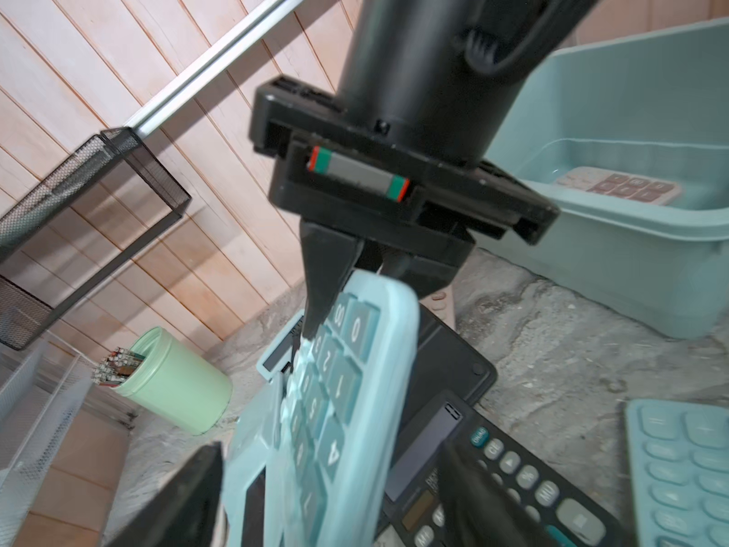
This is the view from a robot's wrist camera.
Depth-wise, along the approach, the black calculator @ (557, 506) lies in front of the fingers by 2.3 in.
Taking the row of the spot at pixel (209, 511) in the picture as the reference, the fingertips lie above it.
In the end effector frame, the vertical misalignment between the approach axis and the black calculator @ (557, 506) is 5.2 in down.
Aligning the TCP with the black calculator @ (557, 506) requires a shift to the right.
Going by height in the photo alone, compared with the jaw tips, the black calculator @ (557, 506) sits lower.
